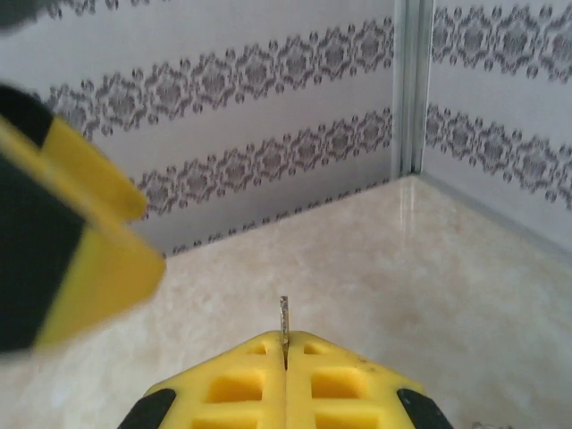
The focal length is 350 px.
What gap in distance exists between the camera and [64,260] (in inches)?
3.10

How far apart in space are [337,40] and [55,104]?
1.236 ft

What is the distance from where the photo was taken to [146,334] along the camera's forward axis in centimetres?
38.4

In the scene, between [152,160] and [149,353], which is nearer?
[149,353]

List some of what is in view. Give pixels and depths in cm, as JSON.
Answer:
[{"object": "wall", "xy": [223, 116], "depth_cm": 49.5}]

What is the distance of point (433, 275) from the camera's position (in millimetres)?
395

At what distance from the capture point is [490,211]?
486mm

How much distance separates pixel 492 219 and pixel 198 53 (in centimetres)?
43.9

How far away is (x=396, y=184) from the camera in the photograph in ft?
1.87

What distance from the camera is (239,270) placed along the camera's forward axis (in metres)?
0.45

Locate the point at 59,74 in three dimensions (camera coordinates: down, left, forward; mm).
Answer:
(-166, 263, 403)

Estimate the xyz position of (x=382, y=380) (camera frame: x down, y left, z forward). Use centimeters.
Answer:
(3.1, -1.8, 6.6)

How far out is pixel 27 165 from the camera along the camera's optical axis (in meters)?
0.08

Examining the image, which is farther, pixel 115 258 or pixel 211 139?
pixel 211 139

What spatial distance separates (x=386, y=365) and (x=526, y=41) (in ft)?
1.25

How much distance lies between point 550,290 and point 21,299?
432mm

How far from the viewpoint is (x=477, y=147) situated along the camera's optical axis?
0.50 metres

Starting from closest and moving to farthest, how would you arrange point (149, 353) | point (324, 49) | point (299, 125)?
point (149, 353) → point (324, 49) → point (299, 125)
